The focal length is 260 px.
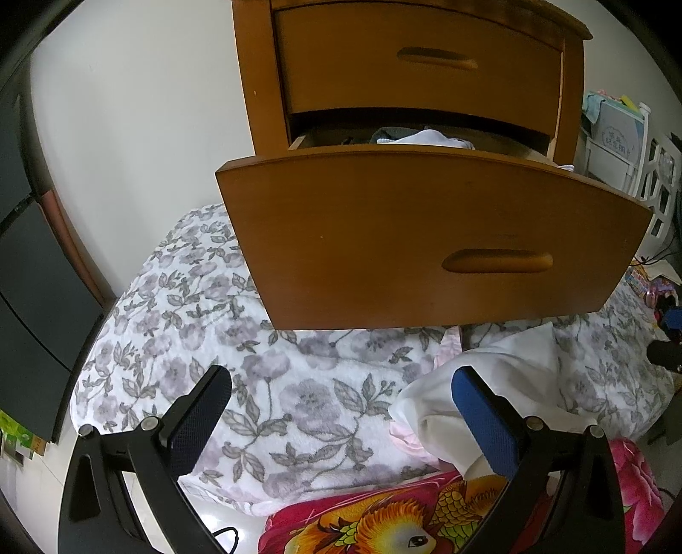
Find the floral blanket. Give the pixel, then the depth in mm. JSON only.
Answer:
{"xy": [256, 392], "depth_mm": 311}

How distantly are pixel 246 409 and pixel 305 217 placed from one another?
260 mm

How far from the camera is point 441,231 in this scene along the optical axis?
0.509 feet

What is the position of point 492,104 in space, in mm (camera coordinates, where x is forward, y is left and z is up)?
(232, -199, 246)

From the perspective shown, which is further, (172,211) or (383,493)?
(172,211)

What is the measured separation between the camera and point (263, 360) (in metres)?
0.344

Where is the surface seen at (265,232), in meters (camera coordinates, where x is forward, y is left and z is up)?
(0.160, 0.048, 0.038)

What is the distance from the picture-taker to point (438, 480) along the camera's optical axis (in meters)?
0.172

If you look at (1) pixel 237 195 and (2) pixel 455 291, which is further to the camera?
(2) pixel 455 291

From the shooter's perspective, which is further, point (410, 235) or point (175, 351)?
point (175, 351)

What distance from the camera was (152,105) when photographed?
0.490m

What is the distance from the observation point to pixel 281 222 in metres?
0.154

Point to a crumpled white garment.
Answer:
(504, 376)

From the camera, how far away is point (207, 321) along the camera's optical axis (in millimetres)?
400

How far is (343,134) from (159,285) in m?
0.484

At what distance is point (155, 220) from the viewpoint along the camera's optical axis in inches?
32.03

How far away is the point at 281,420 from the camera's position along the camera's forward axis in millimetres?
283

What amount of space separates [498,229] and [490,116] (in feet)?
0.767

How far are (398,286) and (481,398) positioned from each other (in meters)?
0.121
